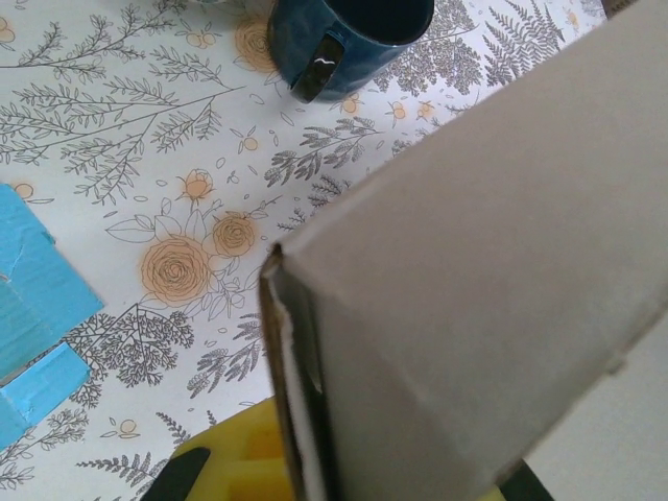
The point at 32,281 is it farther from camera than the point at 103,231? True or false?
False.
Judging by depth only, is the point at 256,437 nearer to the viewer than the point at 17,211? True or false?
True.
How far into the scene is the point at 310,34, counting from the camera? Tell me briefly.
It's about 24.3cm away.
Kindly provide the distance between the point at 103,231 and the point at 310,34. Tell me briefly.
Somewhere around 16.8cm.
How far into the scene is the point at 134,150, counting from the camera? Tell me briefly.
24.5cm.
Tell me how far into the scene the point at 14,214 sits, measured from the camera. Tell me briefly.
Looks like 20.9cm.
Judging from the image, how far is the point at 32,281 from the point at 14,214? Tell me briefly.
About 3.8cm.
